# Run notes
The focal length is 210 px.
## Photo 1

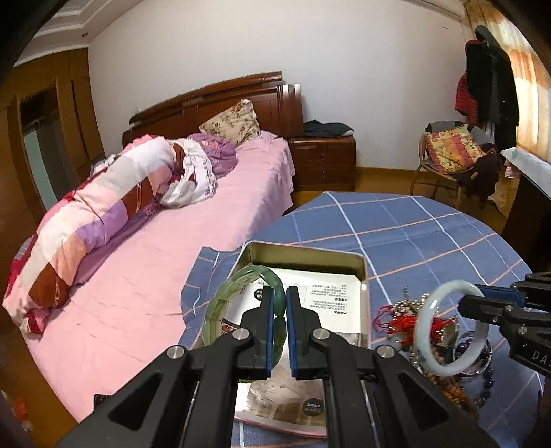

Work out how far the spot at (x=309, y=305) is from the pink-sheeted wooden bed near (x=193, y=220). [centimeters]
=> 61.9cm
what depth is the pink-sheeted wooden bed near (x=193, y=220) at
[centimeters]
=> 73.3cm
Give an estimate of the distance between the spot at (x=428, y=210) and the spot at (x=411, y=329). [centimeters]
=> 29.4cm
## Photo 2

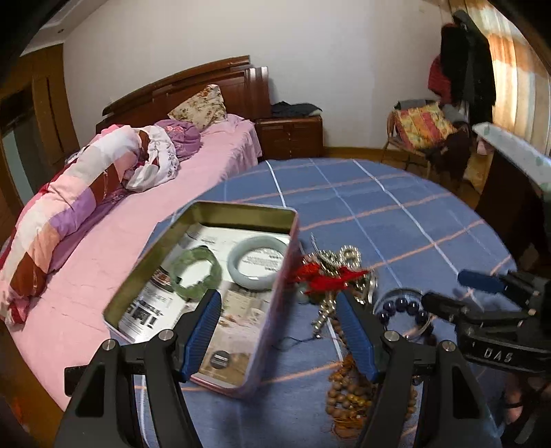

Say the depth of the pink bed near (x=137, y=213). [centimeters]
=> 64.4cm
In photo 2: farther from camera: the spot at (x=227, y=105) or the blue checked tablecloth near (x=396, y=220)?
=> the spot at (x=227, y=105)
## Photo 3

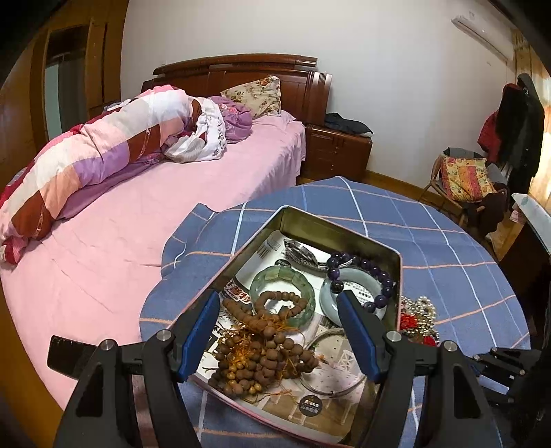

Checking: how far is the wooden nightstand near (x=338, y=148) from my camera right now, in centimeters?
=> 150.5cm
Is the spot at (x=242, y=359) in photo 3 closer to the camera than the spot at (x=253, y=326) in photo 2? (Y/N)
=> Y
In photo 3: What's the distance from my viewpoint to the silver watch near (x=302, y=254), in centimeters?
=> 22.6cm
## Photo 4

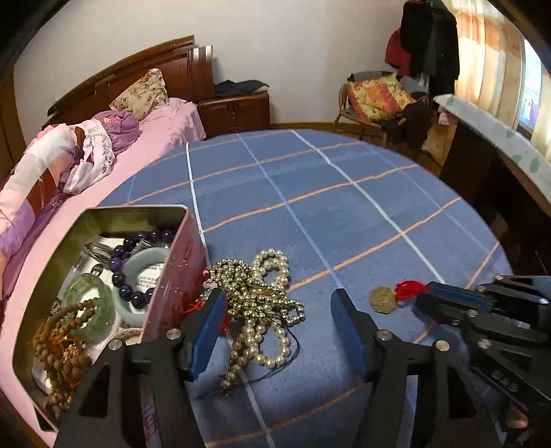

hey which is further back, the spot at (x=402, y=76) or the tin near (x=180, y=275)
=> the spot at (x=402, y=76)
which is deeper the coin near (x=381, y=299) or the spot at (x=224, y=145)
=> the spot at (x=224, y=145)
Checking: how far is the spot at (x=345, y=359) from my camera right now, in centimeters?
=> 12.0cm
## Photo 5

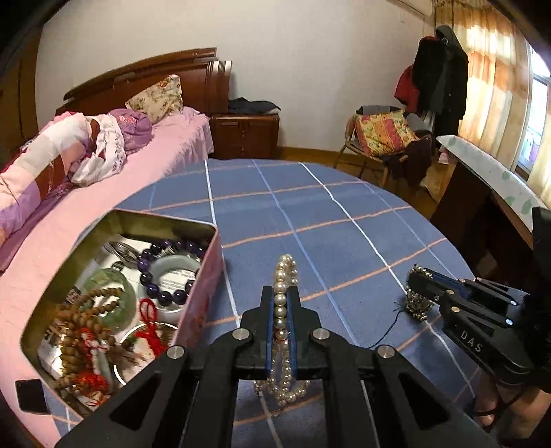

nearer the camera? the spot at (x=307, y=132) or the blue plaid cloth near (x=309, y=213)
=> the blue plaid cloth near (x=309, y=213)
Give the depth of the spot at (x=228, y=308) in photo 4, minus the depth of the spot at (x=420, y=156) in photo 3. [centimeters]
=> -151.6cm
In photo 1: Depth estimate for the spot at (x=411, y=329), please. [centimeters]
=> 17.0cm
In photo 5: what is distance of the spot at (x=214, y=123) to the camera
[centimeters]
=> 139.8cm
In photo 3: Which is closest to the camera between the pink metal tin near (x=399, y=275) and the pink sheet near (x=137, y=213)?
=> the pink metal tin
